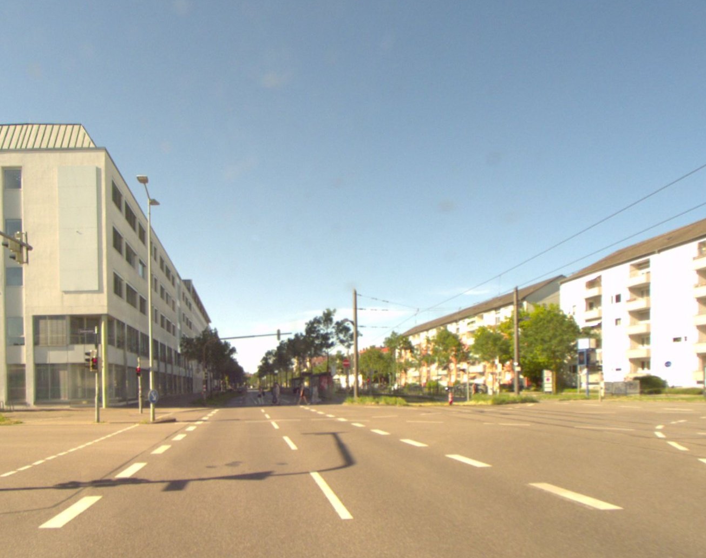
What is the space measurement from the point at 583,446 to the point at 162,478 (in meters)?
9.71

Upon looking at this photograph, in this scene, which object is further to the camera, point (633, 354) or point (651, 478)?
point (633, 354)

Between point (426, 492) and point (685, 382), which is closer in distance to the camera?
point (426, 492)

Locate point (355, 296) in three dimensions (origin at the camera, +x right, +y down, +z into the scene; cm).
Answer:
(-17, 140, 3716)

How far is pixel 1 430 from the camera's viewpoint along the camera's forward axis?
16.3 m

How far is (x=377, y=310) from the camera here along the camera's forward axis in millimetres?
37443

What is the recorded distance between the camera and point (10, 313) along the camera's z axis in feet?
103

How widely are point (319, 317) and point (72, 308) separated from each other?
25261 millimetres

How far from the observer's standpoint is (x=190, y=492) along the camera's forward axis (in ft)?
22.3

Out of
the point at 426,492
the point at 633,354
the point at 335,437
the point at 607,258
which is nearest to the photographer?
the point at 426,492

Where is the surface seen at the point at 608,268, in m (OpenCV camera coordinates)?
(28.87, -0.23, 68.38)

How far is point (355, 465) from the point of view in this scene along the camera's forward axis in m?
9.49

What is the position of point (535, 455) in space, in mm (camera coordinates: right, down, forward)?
(3730, 3765, 10944)

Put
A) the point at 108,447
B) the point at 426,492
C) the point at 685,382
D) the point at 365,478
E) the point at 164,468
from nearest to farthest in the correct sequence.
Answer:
the point at 426,492 < the point at 365,478 < the point at 164,468 < the point at 108,447 < the point at 685,382

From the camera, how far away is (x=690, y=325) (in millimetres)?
56418

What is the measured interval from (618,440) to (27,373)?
34185 mm

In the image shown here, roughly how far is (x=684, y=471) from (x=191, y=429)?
13930 mm

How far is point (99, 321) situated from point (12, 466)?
105 feet

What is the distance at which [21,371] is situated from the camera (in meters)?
33.3

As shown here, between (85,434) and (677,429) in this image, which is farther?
(677,429)

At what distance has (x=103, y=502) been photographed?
239 inches

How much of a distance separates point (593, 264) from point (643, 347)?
50.9 ft

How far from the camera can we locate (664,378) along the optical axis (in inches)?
2273
